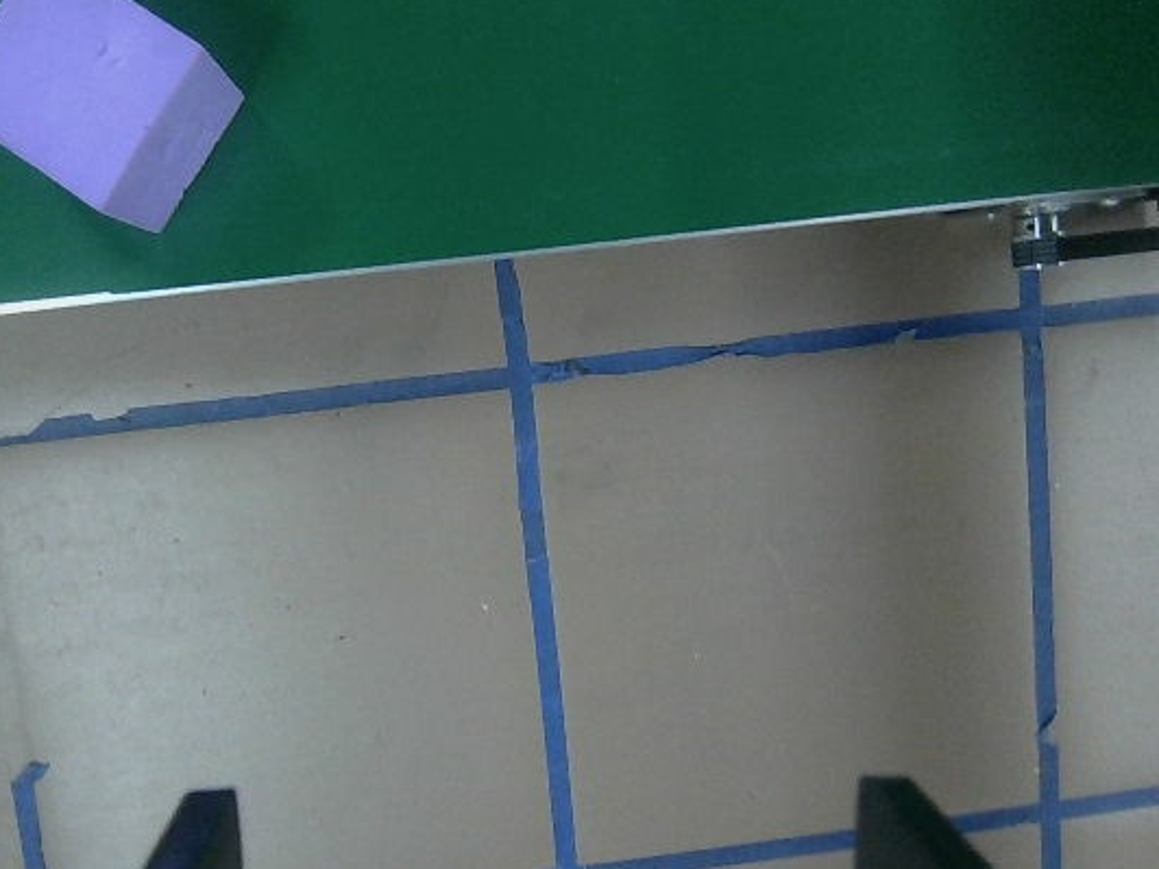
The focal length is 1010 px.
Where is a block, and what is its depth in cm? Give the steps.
Location: (77, 79)
Edge pixels: (41, 171), (146, 11)
Span in the image = √((146 − 41)² + (171 − 11)²) = 191 px
Real span ≈ 6.1 cm
Depth = focal length × real span ÷ span in the image = 1010 × 6.1 ÷ 191 = 32.3 cm
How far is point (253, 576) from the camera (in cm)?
46.3
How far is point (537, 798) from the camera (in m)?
0.482
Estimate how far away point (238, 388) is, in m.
0.454
